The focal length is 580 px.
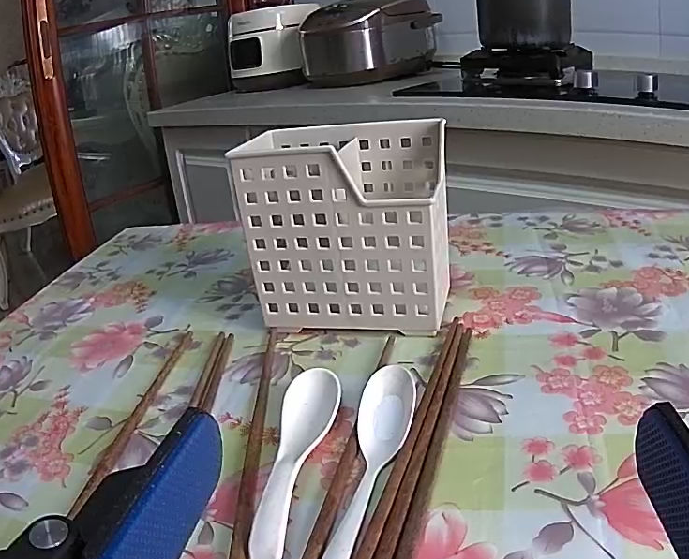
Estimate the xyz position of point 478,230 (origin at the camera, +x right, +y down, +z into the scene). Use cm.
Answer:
(14.6, -5.3, 62.0)

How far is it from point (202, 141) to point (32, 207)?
4.982 feet

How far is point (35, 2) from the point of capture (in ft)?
4.036

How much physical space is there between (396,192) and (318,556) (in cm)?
29.7

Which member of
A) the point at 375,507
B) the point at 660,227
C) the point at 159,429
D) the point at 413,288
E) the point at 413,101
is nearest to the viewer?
the point at 375,507

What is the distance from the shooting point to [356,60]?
125.0 cm

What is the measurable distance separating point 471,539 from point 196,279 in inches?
16.40

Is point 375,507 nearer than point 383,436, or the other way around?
point 375,507

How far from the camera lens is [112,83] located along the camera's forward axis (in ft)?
5.018

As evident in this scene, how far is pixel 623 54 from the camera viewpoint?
116.9 centimetres

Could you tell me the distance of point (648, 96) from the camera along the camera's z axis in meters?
0.762

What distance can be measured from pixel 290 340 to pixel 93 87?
1.370 metres

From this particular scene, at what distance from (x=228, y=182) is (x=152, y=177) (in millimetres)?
473

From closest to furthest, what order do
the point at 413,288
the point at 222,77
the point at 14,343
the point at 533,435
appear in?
the point at 533,435 → the point at 413,288 → the point at 14,343 → the point at 222,77

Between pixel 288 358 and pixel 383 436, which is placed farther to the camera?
pixel 288 358

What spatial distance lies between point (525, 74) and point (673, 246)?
1.960ft

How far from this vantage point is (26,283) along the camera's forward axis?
2.782 meters

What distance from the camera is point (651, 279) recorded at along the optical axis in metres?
0.458

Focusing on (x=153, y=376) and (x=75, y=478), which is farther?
(x=153, y=376)

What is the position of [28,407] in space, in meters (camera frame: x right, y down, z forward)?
(-0.255, 0.102, 0.406)

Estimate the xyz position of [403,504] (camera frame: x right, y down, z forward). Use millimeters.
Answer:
(27, 114, 277)

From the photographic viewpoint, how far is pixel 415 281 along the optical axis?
41.2 centimetres

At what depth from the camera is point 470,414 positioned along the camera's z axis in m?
0.343
